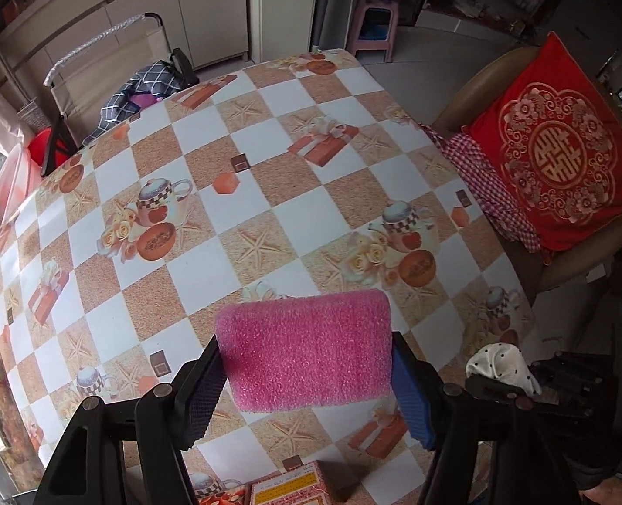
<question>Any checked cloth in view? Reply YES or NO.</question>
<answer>YES</answer>
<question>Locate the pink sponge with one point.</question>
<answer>column 307, row 349</answer>
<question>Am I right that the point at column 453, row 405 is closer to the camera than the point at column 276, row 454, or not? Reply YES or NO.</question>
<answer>YES</answer>
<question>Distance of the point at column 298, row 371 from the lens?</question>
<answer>Around 97 millimetres</answer>
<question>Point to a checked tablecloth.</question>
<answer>column 244, row 197</answer>
